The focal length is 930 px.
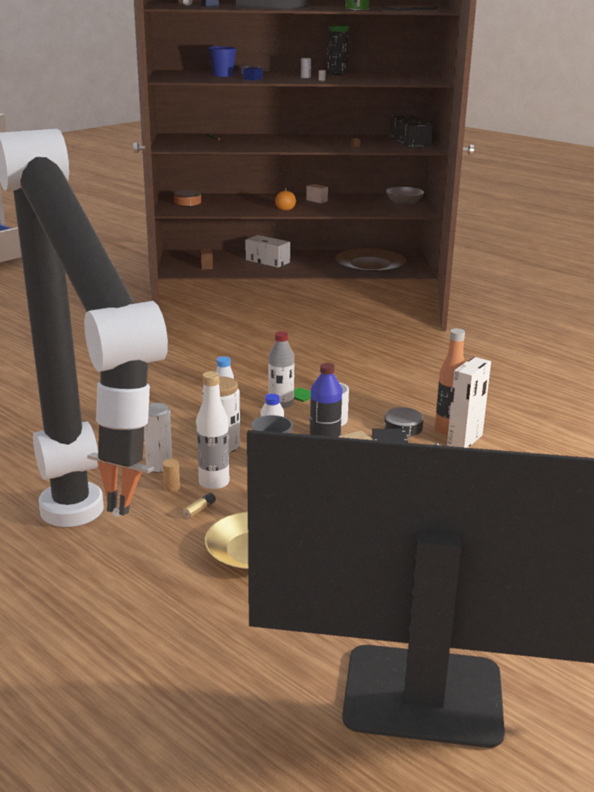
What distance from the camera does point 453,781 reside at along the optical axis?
1190 millimetres

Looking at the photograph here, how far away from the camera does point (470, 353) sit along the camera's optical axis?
243.2cm

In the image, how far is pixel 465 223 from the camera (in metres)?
3.556

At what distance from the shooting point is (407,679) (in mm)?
1277

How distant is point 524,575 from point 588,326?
1563 mm

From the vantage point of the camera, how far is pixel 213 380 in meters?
1.729

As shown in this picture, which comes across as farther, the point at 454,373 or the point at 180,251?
the point at 180,251

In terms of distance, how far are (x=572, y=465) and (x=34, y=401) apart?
138.5 cm

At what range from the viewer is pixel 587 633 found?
1.233 m

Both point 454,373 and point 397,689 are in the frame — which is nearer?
point 397,689

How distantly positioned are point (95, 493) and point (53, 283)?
419mm

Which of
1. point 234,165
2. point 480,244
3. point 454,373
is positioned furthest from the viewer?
point 480,244

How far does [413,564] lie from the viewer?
1.225m

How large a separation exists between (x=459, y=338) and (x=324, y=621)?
0.841m

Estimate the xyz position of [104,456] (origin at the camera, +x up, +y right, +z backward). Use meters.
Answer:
(-0.089, -0.283, -1.370)

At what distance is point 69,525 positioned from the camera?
5.521 ft

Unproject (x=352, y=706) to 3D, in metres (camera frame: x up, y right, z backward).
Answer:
(-0.430, 0.077, -1.290)
